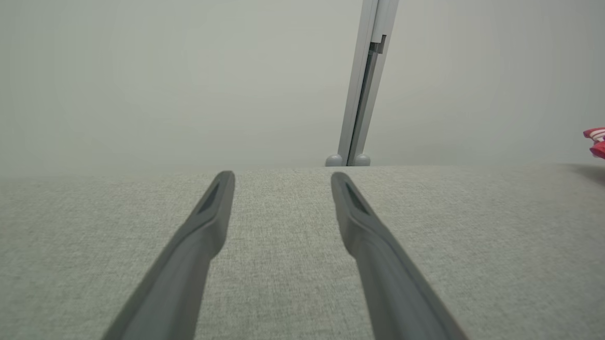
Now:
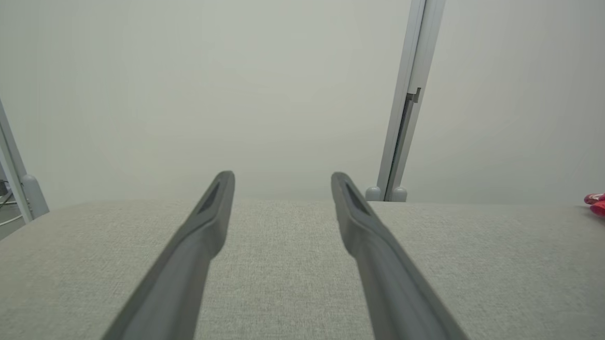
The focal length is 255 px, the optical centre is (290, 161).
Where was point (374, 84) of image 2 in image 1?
[333, 29]
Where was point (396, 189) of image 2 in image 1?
[359, 156]
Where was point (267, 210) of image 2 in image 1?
[184, 183]
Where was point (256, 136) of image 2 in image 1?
[190, 96]
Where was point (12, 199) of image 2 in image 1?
out of view
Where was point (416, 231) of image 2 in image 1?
[390, 200]
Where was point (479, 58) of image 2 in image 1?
[450, 1]
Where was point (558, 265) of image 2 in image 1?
[570, 232]
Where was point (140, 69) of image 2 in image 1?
[21, 4]
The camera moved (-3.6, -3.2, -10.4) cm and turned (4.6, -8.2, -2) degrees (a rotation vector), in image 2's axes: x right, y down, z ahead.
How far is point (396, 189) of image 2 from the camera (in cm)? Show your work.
Match in image 1: (359, 156)
Lens distortion: small
Without the rotation = (359, 156) rotated by (-4.6, 8.2, 2) degrees = (400, 180)
Shift in y = 180 − 189 = -9 px, too small to triangulate
Estimated depth ≈ 69.7 cm
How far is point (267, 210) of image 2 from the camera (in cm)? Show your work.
Match in image 1: (184, 183)
Lens distortion: small
Without the rotation = (184, 183) rotated by (-4.6, 8.2, 2) degrees = (223, 199)
Shift in x = 223 − 267 = -44 px
Pixels from centre = 223 − 290 = -67 px
Depth = (focal length × move right − pixels from centre × move ahead) ÷ shift = (255 × (-3.6) − (-67) × (-10.4)) ÷ (-44) = (-918 − 696.8) ÷ (-44) = -1614.8 ÷ (-44) = 36.7 cm
